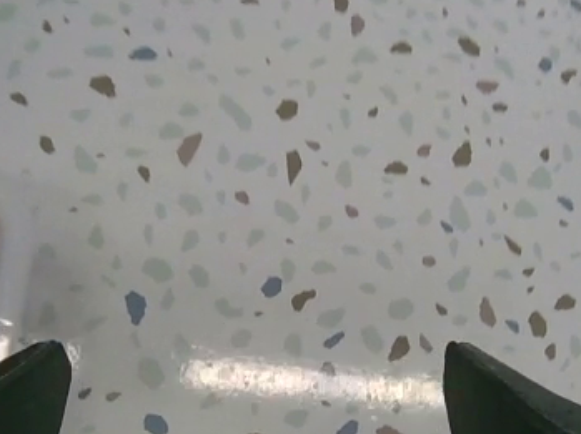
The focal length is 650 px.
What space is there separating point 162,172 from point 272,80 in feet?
0.366

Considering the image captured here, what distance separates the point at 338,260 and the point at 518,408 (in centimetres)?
34.7

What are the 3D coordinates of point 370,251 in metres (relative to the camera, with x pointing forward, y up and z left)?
(0.456, -0.025, -0.056)

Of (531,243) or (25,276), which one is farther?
(531,243)

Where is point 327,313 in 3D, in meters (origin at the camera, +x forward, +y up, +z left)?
(0.432, -0.065, -0.024)

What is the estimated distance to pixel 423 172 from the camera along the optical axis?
489mm

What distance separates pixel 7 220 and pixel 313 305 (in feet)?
0.674

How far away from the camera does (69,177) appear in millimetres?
424

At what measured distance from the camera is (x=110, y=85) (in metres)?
0.454

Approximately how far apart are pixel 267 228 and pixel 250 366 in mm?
94

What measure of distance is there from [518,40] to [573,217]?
0.529 feet

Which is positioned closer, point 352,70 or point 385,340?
point 385,340

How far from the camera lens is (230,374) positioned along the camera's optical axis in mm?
403

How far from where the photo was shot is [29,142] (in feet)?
1.398

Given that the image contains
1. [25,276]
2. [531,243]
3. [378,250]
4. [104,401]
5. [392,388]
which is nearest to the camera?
[25,276]

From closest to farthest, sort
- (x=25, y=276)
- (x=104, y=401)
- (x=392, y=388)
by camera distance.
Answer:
(x=25, y=276)
(x=104, y=401)
(x=392, y=388)

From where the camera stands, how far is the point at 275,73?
19.26 inches

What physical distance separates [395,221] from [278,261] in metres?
0.093

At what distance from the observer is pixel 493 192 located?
1.634ft

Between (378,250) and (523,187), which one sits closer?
(378,250)

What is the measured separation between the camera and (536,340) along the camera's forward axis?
462 mm

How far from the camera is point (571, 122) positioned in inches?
21.32

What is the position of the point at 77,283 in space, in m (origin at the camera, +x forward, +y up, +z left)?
(0.400, -0.042, 0.132)
